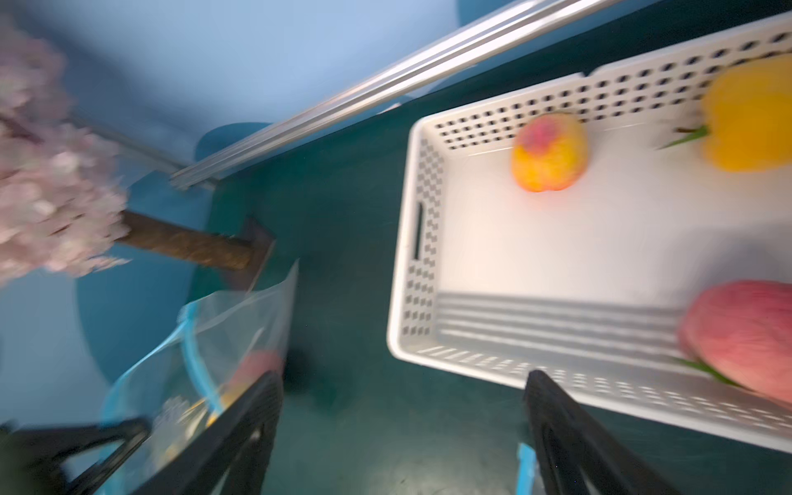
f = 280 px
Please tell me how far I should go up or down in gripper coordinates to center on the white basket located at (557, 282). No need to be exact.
8 centimetres down.
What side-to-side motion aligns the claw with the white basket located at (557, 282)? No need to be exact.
16 centimetres to the right.
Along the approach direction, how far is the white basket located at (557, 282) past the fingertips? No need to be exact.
17 centimetres.
